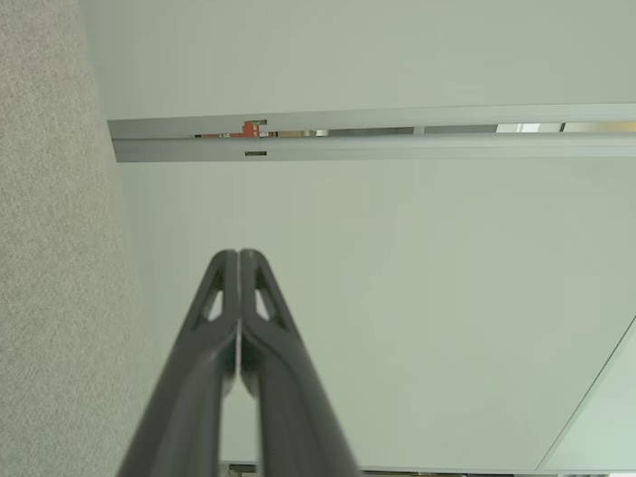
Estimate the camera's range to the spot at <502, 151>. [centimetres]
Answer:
73.0
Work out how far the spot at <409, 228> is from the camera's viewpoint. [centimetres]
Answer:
77.9
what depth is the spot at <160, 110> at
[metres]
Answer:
0.627
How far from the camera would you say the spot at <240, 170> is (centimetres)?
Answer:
69.6
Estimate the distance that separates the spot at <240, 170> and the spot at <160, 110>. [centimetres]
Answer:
15.5
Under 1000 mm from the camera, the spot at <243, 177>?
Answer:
Yes
